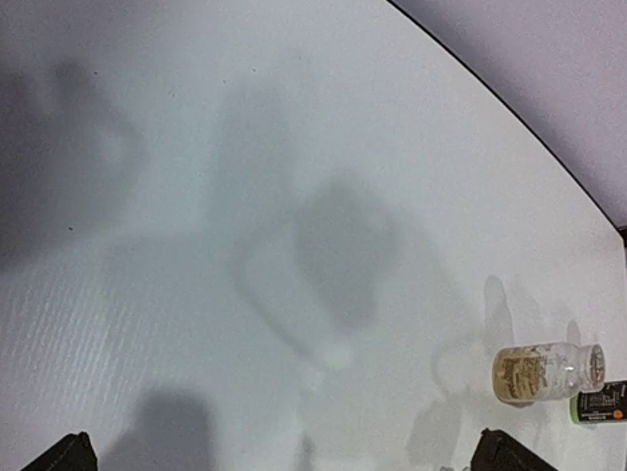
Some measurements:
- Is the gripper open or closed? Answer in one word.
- Open
- From this vantage point, how far off is the spot at (616, 400)?
- I'd estimate 42.2 cm.
- Camera-to-point (340, 7) range?
- It's 37.1 cm away.
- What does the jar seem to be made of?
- Clear glass or plastic
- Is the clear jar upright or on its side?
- The clear jar appears to be lying on its side.
